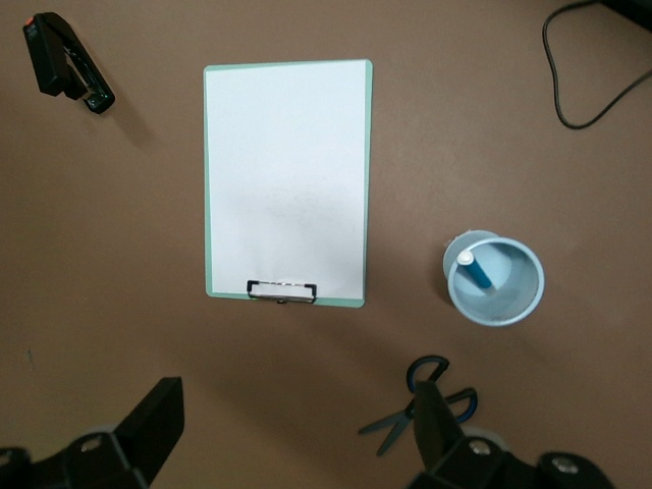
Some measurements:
Would moving the gripper 0.3 m in its pointing direction leave it still before the clipboard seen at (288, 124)? Yes or no?
Answer:
yes
Is it a move to the right to line the TCP up with the clipboard? Yes or no?
Answer:
no
How far ahead, along the approach direction, is the blue marker from the gripper fingers (m)? Tell me briefly.
Answer:
0.209 m or so.
Lateral offset, tool tip to the blue marker (m)? Tell me briefly.
Answer:
0.141 m to the right, roughly.
From the hand camera, give the clipboard's vertical offset from the gripper centerline. [m] Tell me briefly.
Answer:
Nudge it 0.175 m up.
